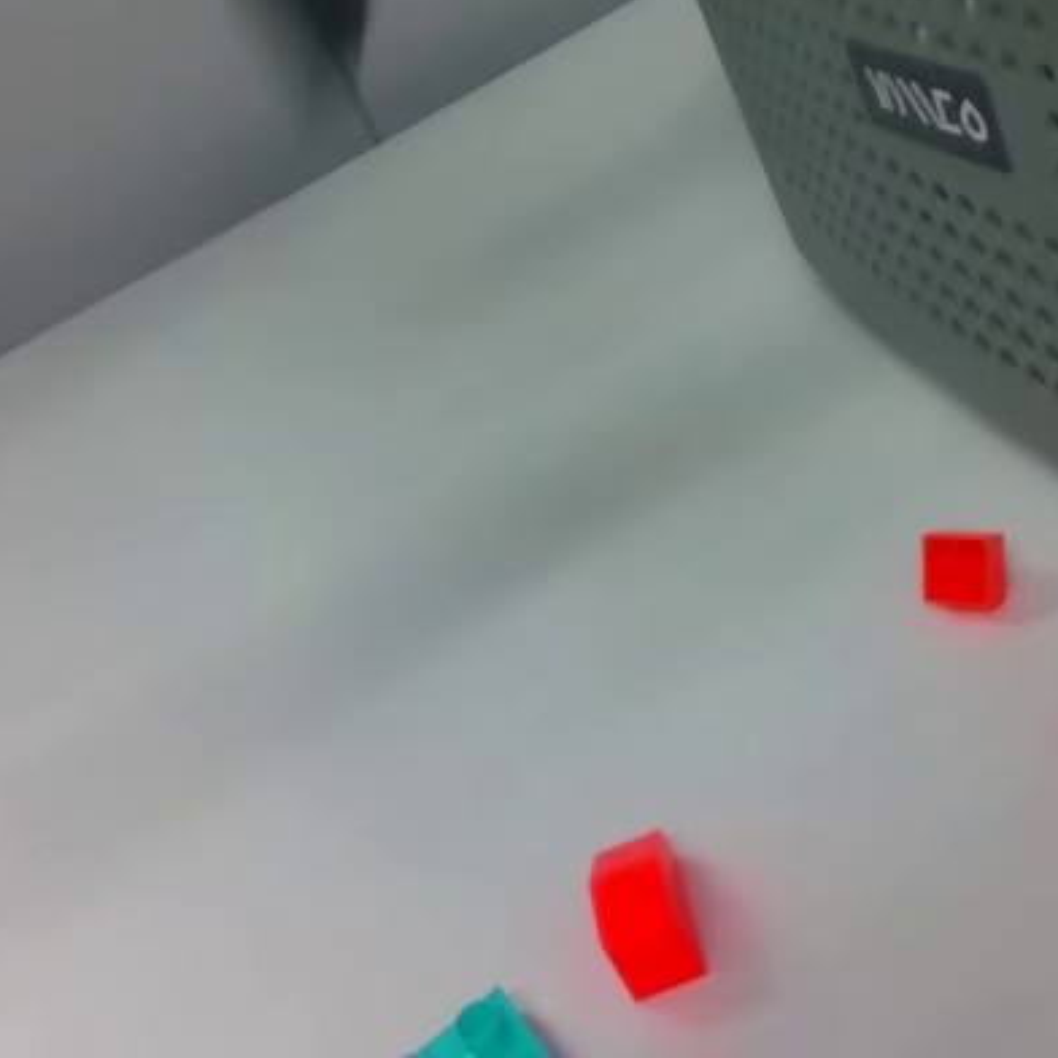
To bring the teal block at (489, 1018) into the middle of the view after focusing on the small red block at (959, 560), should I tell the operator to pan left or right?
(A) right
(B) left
B
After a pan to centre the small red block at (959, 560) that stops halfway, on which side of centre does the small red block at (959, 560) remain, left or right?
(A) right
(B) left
A
